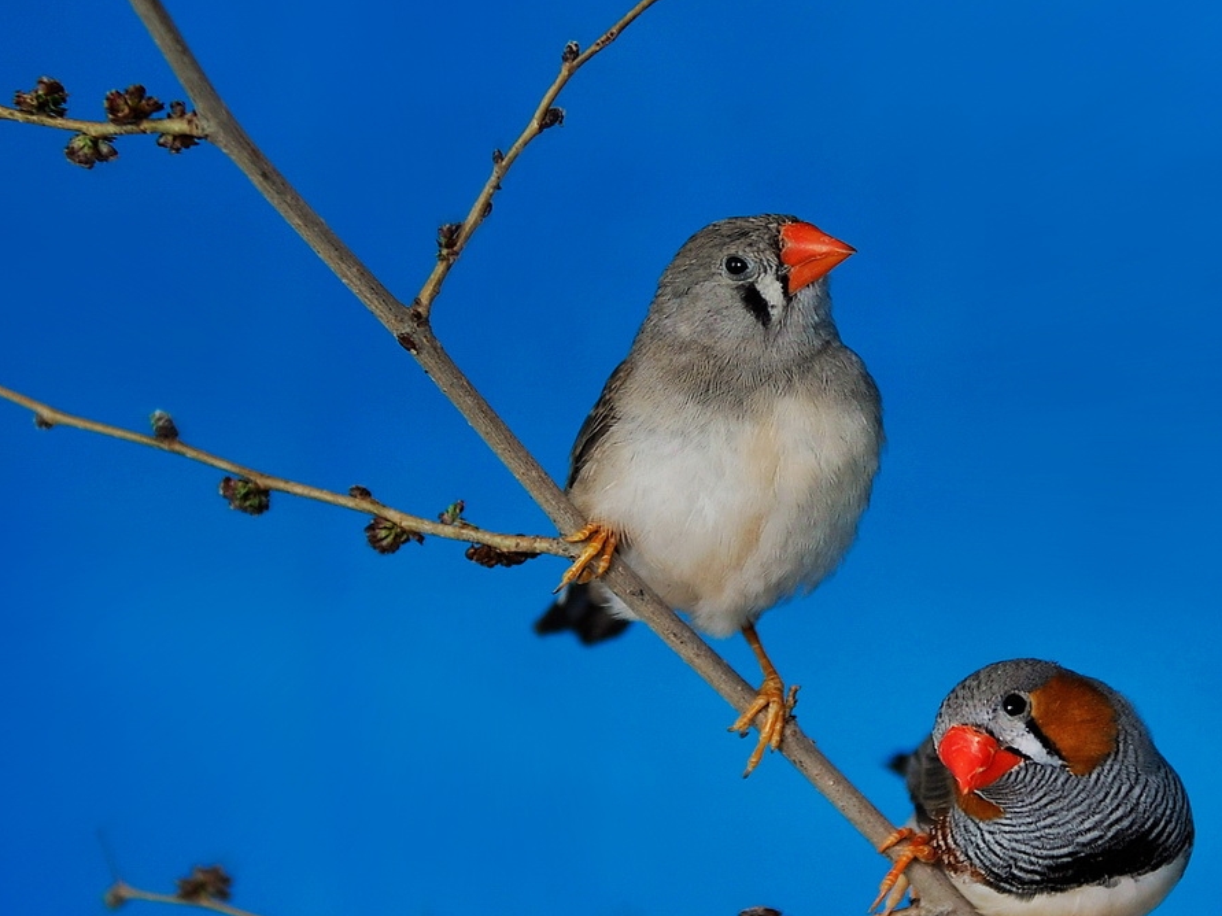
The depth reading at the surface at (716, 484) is twenty-nine centimetres.
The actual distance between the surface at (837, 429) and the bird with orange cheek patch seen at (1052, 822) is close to six centimetres.
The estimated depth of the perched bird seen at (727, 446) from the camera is twenty-nine centimetres.
